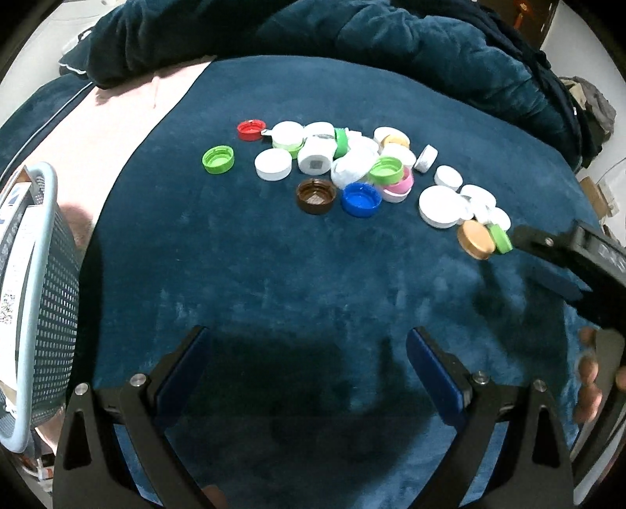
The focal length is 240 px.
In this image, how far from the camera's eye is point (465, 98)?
35.6cm

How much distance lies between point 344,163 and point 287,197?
5.6cm

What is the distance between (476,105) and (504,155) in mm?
173

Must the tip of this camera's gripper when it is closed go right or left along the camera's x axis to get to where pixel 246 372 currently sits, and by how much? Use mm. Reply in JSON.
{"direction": "left", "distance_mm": 39}

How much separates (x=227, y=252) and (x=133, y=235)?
0.090 m

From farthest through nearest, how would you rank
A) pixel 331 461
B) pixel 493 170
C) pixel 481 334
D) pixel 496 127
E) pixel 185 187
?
pixel 496 127, pixel 493 170, pixel 185 187, pixel 481 334, pixel 331 461

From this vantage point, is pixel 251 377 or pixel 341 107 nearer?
pixel 251 377

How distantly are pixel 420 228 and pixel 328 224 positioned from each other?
3.21 inches

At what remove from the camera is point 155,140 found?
0.702 ft

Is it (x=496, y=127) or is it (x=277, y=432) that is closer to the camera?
(x=277, y=432)

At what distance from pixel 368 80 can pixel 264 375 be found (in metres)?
0.451

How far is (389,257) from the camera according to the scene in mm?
178

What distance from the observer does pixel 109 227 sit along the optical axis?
0.158 metres

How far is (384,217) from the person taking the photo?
0.194 meters

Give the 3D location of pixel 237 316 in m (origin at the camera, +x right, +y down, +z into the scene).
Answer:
(-0.047, 0.036, 0.146)

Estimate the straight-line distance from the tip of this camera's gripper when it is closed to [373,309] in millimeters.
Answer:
51

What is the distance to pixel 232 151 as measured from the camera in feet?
0.651

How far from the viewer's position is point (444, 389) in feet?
0.221

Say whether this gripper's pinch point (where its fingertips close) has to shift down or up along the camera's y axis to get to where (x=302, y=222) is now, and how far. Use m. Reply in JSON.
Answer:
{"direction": "up", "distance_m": 0.063}

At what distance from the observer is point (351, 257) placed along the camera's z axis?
17.4cm

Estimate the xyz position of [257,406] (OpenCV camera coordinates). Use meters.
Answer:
(-0.033, 0.088, 0.122)

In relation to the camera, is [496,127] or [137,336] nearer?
[137,336]

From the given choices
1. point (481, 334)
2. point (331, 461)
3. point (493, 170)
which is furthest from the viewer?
point (493, 170)

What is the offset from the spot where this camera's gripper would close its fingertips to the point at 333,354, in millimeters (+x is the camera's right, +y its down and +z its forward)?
(14, 25, 12)

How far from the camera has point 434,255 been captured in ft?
0.603

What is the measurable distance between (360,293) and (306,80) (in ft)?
1.114

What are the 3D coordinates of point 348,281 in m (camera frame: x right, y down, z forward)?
(0.025, 0.015, 0.166)
